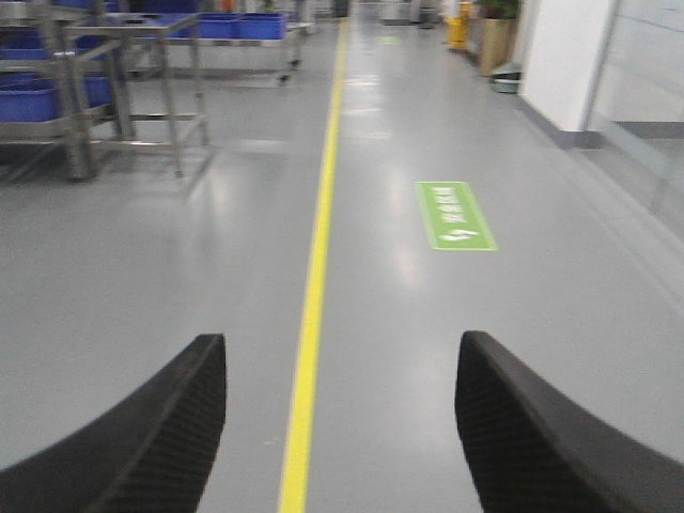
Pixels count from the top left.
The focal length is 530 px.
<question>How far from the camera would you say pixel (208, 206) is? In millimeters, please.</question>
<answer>2646</answer>
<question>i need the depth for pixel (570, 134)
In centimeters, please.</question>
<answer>344.1</answer>
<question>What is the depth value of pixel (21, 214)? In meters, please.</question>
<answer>2.567</answer>
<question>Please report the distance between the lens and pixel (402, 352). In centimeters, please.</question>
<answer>168.7</answer>
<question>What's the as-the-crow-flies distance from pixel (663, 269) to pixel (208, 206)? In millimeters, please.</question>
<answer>2046</answer>
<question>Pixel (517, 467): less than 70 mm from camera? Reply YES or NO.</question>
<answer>NO</answer>
